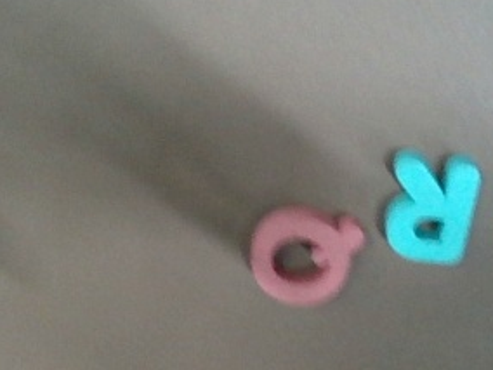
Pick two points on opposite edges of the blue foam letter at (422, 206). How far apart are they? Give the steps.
Real size ≈ 2.6 cm
Endpoints: (390, 202), (473, 214)
Apparent size = sqrt((473 - 390)^2 + (214 - 202)^2) = 84 px
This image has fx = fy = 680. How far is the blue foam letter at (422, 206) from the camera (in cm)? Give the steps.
Depth = focal length * real size / apparent size = 680 * 2.6 / 84 = 21.0 cm
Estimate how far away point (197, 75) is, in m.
0.200
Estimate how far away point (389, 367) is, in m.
0.248
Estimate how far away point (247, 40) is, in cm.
19.4
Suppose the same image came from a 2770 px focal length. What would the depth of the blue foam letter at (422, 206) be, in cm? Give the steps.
Depth = focal length * real size / apparent size = 2770 * 2.6 / 84 = 85.7 cm
